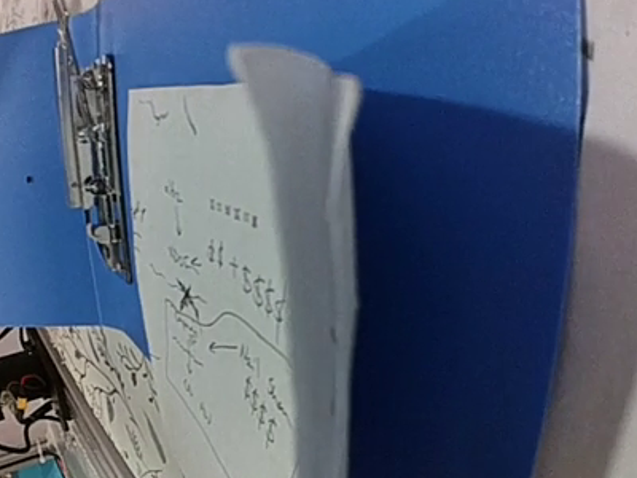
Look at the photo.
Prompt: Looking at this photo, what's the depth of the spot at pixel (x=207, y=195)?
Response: About 0.152 meters from the camera.

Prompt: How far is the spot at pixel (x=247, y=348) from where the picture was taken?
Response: 0.147 meters.

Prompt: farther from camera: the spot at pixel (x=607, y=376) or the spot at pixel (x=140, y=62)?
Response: The spot at pixel (x=140, y=62) is farther.

